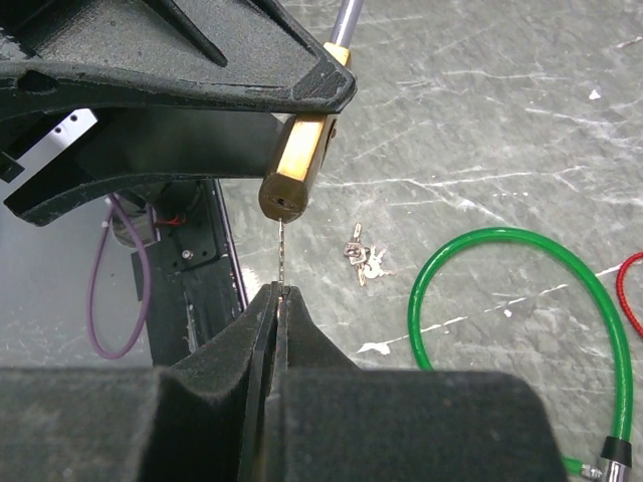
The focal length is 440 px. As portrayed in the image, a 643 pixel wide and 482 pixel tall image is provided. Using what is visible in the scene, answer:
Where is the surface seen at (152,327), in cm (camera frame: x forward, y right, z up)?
(50.5, -20.1, -10.3)

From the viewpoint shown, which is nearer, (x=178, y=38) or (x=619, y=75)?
(x=178, y=38)

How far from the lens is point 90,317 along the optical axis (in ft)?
1.726

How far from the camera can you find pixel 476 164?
48.9cm

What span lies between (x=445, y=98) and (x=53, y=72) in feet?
1.598

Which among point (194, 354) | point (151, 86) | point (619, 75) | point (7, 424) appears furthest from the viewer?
point (619, 75)

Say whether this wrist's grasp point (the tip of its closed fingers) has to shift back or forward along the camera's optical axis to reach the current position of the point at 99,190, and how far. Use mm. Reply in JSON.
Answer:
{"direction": "forward", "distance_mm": 28}

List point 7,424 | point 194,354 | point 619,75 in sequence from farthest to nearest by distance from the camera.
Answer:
point 619,75 > point 194,354 > point 7,424

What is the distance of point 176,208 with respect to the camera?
520 mm

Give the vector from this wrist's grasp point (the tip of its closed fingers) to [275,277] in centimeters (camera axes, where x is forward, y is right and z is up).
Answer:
(34.9, -3.9, -2.4)

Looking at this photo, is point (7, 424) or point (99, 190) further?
point (99, 190)

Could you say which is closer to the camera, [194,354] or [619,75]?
[194,354]

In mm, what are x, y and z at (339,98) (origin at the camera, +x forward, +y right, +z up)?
(123, 5, 40)

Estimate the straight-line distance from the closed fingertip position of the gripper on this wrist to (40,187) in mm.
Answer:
107

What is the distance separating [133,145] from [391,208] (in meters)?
0.357

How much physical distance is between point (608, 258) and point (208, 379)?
1.533 feet

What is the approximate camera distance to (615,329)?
0.406 metres

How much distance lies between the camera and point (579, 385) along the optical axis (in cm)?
40.5

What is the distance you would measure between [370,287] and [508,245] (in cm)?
14.7

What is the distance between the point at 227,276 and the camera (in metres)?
0.509

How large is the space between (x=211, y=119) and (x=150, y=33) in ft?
0.207

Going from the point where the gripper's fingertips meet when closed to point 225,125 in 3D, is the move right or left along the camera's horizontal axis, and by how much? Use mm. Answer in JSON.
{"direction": "left", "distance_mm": 26}

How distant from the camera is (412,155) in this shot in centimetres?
50.8

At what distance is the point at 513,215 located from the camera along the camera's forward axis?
46.4cm

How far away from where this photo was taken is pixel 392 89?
21.28 inches

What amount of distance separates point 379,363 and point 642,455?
229 millimetres

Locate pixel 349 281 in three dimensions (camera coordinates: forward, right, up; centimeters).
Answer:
(47.8, 2.9, -4.4)
